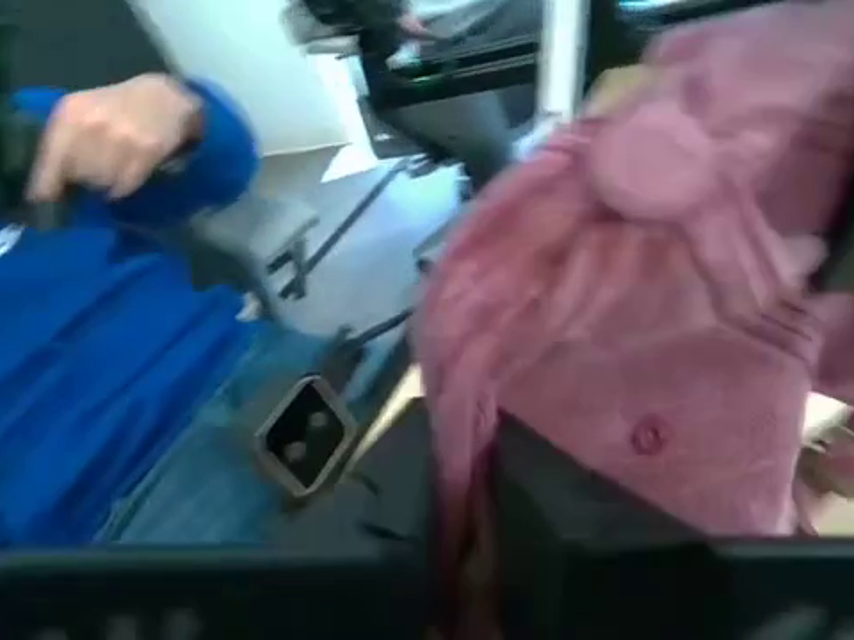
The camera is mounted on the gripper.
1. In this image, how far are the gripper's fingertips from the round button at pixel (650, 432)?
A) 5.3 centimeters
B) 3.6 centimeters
B
